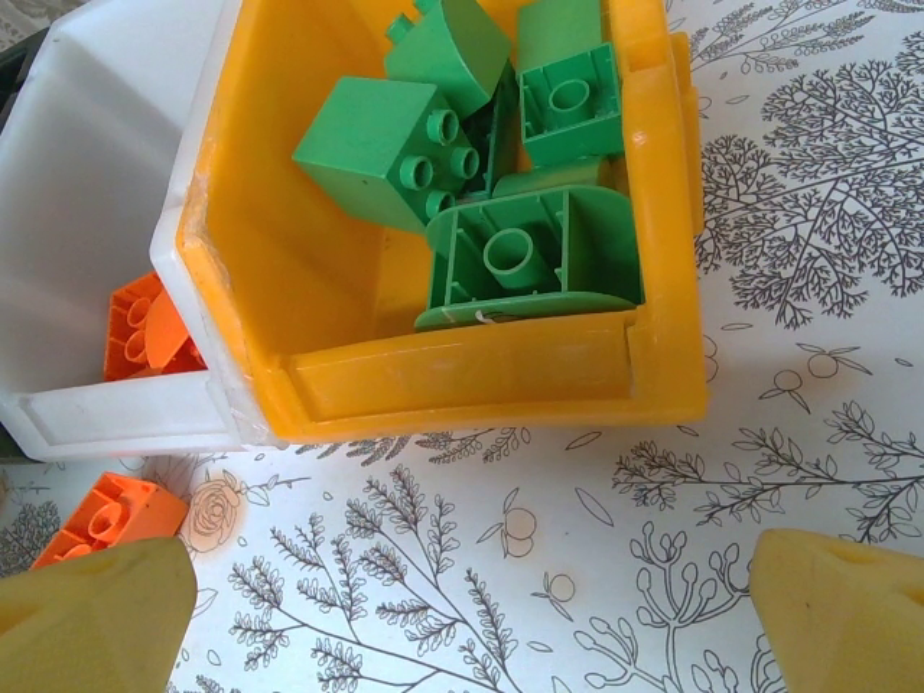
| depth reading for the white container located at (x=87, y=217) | 235 millimeters |
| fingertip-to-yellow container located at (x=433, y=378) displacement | Left 9 millimeters, then up 4 millimeters, then forward 56 millimeters |
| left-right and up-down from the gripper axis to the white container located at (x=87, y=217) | Left 160 millimeters, then up 21 millimeters |
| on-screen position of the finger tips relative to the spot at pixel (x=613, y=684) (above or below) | Above |
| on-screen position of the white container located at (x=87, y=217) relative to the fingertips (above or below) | Above |
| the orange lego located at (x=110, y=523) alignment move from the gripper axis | Left 125 millimeters, then down 67 millimeters |
